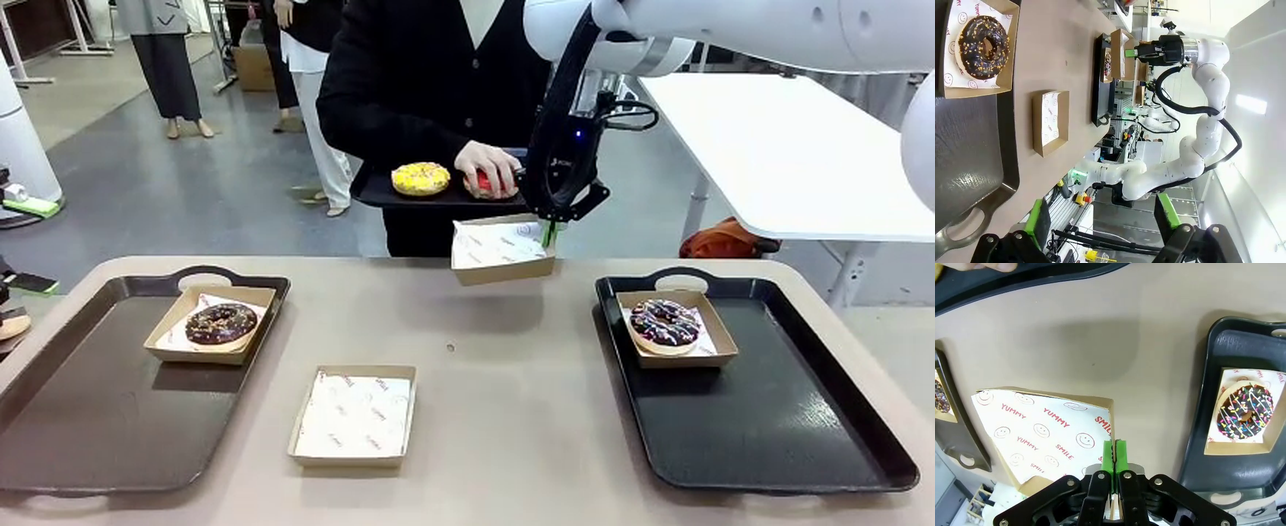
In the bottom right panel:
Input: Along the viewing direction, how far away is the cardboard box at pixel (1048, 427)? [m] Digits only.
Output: 0.160
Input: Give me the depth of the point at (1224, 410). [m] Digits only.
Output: 0.230
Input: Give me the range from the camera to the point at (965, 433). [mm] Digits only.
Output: 434
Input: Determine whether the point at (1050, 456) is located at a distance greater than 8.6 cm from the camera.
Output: Yes
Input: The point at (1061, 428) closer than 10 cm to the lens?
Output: No
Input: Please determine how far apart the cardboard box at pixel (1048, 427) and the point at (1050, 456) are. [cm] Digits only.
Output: 3.6
